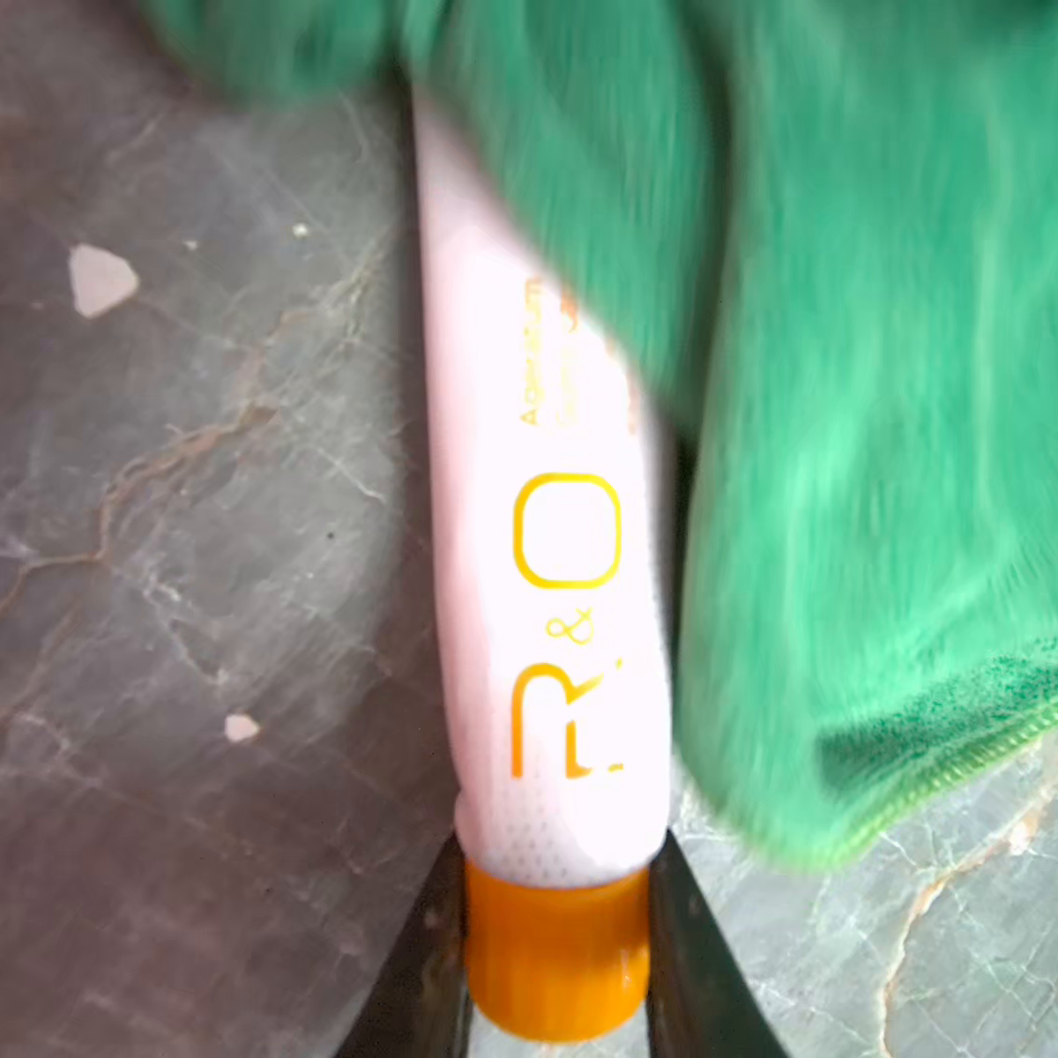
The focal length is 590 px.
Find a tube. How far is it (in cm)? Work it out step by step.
Position in the image: (553, 479)
Opposite edges: (435, 572), (665, 563)
Size in the image = √((665 − 435)² + (572 − 563)²) = 230 px
Real size ≈ 3.2 cm
Depth = focal length × real size ÷ size in the image = 590 × 3.2 ÷ 230 = 8.2 cm
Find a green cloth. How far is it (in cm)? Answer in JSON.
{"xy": [952, 248], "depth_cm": 8.6}
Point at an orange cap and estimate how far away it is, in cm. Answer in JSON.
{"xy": [558, 945], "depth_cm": 7.8}
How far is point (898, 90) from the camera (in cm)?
8.0
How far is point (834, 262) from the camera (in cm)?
8.0
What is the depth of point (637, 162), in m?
0.076
